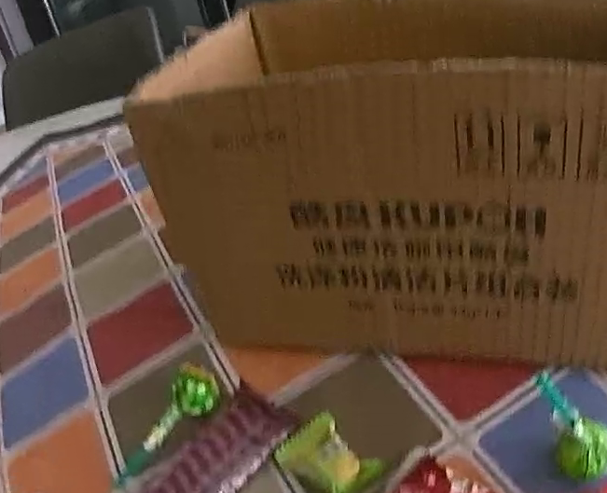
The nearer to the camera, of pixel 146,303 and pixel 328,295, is pixel 328,295.
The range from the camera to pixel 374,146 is 0.206 m.
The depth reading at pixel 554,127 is 0.177 m.
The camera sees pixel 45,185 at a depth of 0.632 m.
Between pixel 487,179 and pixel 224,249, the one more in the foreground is pixel 487,179.
